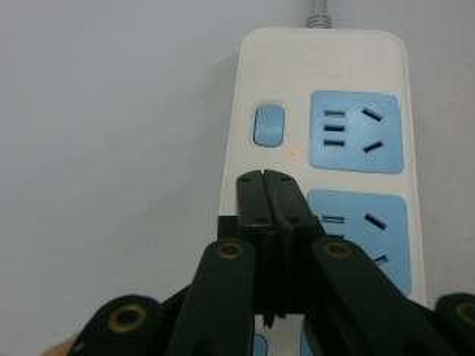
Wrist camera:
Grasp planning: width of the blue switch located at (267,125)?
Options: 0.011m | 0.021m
0.011m
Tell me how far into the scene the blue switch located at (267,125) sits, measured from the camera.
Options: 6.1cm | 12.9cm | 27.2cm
12.9cm
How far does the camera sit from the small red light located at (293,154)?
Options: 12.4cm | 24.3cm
12.4cm
